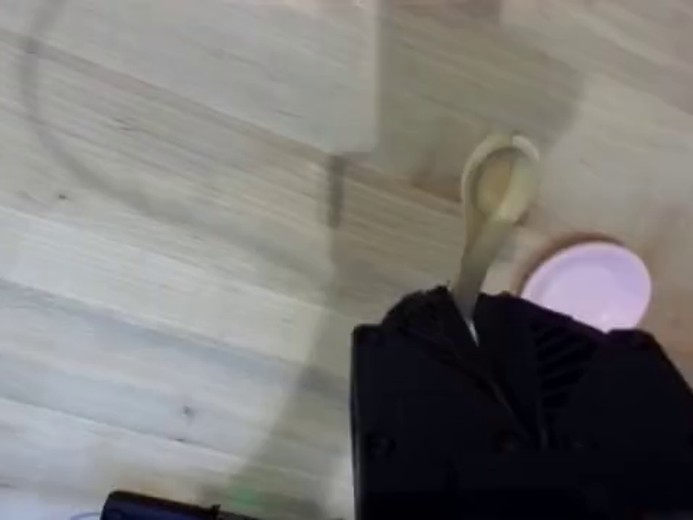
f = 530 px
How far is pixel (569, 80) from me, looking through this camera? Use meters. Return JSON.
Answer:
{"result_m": 0.273}
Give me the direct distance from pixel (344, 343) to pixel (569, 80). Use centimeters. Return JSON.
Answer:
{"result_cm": 19.7}
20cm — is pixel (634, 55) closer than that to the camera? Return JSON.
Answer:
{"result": false}
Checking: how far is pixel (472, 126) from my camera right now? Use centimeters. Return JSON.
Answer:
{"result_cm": 28.0}
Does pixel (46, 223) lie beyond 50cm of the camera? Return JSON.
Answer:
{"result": false}
